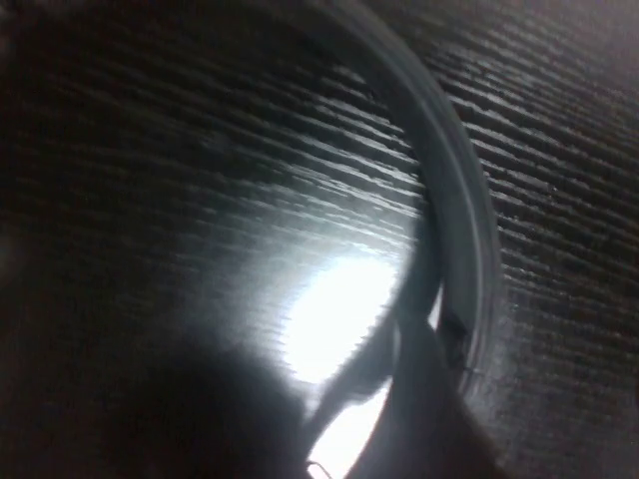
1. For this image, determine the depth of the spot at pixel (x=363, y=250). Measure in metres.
Around 0.088 metres
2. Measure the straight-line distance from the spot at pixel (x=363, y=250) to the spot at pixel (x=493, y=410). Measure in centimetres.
Around 3.1 centimetres
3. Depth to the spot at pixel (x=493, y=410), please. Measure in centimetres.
Around 9.0 centimetres
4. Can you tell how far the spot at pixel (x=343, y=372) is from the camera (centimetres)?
Around 9.0 centimetres
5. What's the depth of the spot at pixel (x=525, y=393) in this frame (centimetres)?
Around 8.9 centimetres
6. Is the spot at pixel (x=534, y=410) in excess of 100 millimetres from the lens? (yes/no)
No
